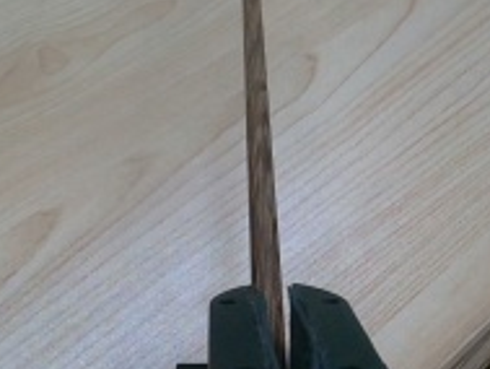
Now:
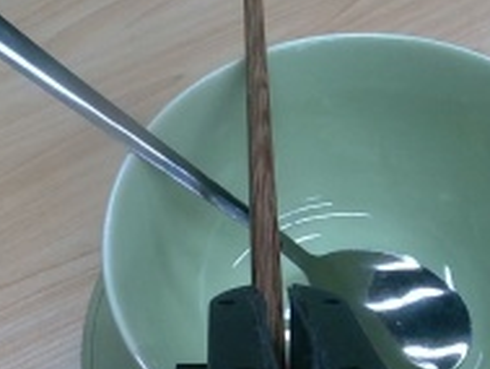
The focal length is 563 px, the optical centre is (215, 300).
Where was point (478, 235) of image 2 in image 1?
out of view
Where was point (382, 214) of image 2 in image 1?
out of view
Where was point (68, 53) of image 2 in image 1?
out of view
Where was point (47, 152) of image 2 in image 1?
out of view
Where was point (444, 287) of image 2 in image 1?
out of view
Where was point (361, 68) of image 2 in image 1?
out of view
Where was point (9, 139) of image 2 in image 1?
out of view
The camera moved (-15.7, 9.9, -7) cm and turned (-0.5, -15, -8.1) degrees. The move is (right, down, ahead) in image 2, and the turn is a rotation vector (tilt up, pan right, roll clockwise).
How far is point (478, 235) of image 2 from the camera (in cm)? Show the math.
In image 1: out of view, so can't triangulate
Depth ~ 16.9 cm
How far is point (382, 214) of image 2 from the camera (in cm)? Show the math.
In image 1: out of view, so can't triangulate
Depth ~ 18.7 cm
